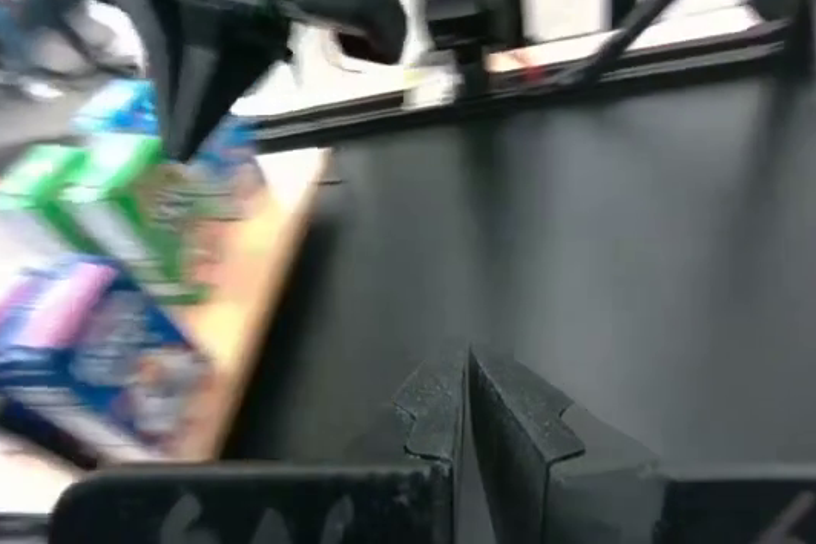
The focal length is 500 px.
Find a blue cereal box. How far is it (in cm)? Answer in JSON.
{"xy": [97, 365], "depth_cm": 26.3}
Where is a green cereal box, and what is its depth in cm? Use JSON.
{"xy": [22, 201], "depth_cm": 36.2}
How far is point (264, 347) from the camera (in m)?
0.432
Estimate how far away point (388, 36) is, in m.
0.219
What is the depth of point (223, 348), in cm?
38.1
